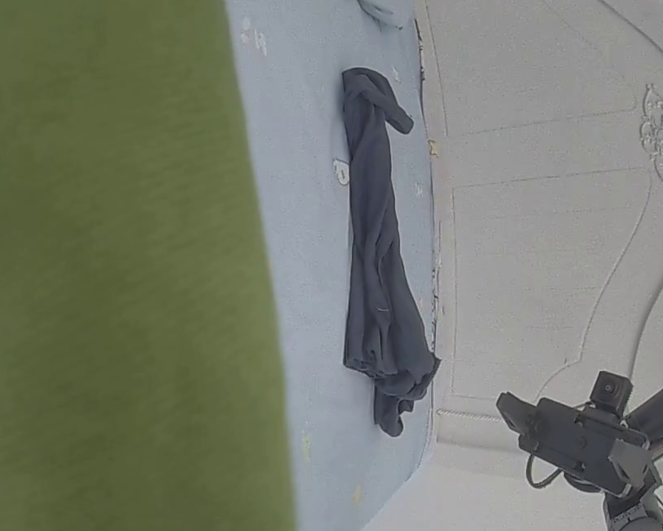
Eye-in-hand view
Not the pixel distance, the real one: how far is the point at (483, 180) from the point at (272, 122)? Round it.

My estimate is 76 centimeters.

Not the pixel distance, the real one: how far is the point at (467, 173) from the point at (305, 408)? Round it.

My estimate is 79 centimeters.

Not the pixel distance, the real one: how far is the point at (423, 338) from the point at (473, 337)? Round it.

My estimate is 46 centimeters.

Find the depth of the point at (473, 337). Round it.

I'd say 105 centimeters.

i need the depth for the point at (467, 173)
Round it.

Maybe 108 centimeters.

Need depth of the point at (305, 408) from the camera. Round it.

49 centimeters or so.

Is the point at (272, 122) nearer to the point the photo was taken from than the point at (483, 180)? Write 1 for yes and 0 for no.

1

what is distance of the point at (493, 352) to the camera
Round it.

Its depth is about 102 centimeters.

